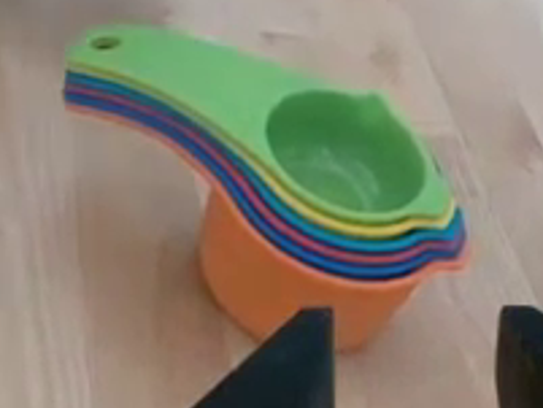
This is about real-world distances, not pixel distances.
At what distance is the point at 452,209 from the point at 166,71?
10.2 centimetres

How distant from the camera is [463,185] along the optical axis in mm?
389

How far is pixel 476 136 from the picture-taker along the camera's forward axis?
1.365 ft

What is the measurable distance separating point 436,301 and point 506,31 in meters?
0.215

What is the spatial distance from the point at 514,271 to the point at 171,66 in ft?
0.561

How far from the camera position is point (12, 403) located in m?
0.262

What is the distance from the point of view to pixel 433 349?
1.059 feet

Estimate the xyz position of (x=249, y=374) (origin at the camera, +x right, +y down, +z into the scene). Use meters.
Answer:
(-0.002, 0.016, 0.084)

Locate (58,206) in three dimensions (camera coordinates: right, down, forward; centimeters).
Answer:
(-7.5, 0.1, 31.4)

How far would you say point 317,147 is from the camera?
0.292m

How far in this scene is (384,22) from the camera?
45.6 cm

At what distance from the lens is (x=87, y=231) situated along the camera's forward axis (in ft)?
1.021

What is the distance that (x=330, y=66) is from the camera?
16.37 inches

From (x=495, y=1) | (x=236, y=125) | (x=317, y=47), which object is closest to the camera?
(x=236, y=125)

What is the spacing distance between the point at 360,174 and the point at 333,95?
28mm

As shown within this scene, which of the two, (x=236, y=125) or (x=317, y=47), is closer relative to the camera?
(x=236, y=125)

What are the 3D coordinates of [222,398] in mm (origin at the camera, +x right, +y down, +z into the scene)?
(-4, 17, 78)

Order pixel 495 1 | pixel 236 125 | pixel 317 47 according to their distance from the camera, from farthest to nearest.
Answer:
pixel 495 1 > pixel 317 47 > pixel 236 125

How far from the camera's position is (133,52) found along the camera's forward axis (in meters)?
0.290

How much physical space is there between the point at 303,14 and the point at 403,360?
0.648 ft

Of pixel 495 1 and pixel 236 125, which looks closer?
pixel 236 125

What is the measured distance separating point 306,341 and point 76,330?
0.205 m
